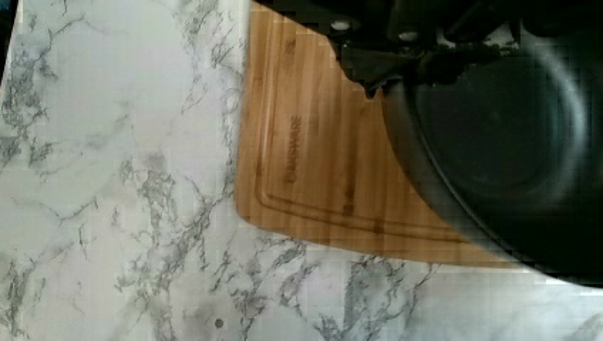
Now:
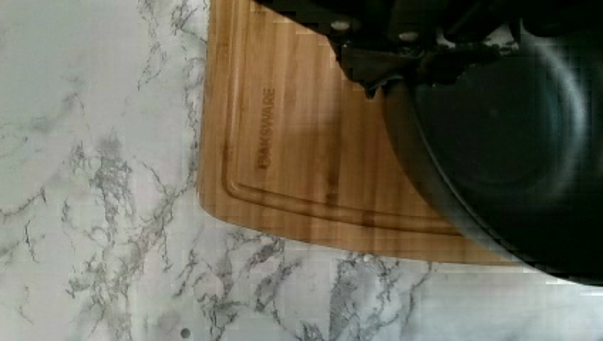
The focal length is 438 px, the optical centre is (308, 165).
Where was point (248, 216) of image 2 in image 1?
[277, 223]
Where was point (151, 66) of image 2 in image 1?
[193, 94]
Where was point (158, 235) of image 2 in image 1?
[197, 238]
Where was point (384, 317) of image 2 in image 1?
[391, 311]
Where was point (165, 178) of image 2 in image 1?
[204, 189]
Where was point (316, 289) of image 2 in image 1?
[333, 286]
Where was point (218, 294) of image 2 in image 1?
[248, 290]
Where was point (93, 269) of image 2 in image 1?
[138, 267]
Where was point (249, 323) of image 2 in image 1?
[275, 315]
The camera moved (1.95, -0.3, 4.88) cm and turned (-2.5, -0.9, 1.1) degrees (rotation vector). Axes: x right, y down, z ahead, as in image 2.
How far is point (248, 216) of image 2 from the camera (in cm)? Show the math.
Same point in image 1: (277, 223)
Lens distortion: small
With the camera's turn undone = (277, 223) rotated by (2.5, 0.9, -1.1) degrees = (285, 204)
Shift in x = 285 - 248 = 37 px
Pixels from centre = 285 - 308 = -23 px
Depth = (focal length * move right - pixels from centre * move ahead) / shift = (438 * 1.95 - (-23) * 4.88) / 37 = (854.1 - (-112.24)) / 37 = 966.34 / 37 = 26.1 cm
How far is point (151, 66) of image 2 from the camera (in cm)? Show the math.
Same point in image 1: (193, 94)
Lens distortion: small
With the camera's turn undone = (193, 94) rotated by (2.5, 0.9, -1.1) degrees = (198, 77)
Shift in x = 198 - 151 = 47 px
Pixels from centre = 198 - 308 = -110 px
Depth = (focal length * move right - pixels from centre * move ahead) / shift = (438 * 1.95 - (-110) * 4.88) / 47 = (854.1 - (-536.8)) / 47 = 1390.9 / 47 = 29.6 cm
